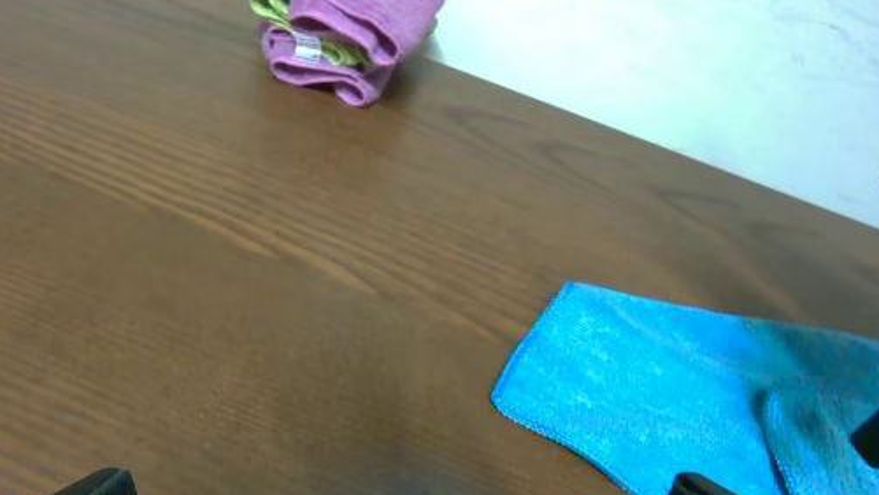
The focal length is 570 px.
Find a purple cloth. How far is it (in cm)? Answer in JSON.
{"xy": [374, 14], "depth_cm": 41.2}
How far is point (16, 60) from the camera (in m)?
0.390
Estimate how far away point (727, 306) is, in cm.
41.5
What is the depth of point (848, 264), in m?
0.517
